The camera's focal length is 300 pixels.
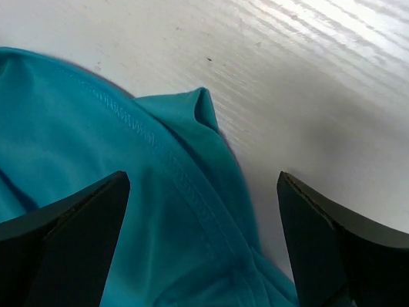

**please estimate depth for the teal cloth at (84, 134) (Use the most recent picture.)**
approximately 17.5 cm

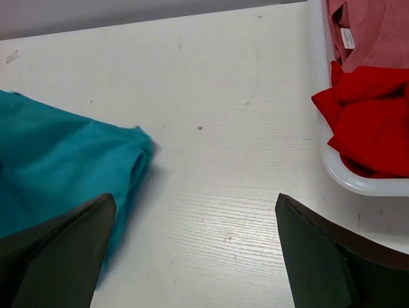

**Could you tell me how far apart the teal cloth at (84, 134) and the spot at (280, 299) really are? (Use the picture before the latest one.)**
approximately 14.2 cm

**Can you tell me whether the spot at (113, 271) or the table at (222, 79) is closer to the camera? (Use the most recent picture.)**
the spot at (113, 271)

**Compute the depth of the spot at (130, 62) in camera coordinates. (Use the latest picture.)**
approximately 51.8 cm

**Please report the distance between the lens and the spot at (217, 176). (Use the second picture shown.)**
approximately 38.4 cm

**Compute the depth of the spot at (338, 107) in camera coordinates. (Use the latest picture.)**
approximately 26.6 cm

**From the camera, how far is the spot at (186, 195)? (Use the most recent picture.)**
approximately 38.6 cm

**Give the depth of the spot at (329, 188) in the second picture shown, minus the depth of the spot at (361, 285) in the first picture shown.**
27.2 cm

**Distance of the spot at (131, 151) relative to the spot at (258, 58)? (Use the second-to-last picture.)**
approximately 8.4 cm

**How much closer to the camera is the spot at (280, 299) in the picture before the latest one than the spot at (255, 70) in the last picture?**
27.5 cm

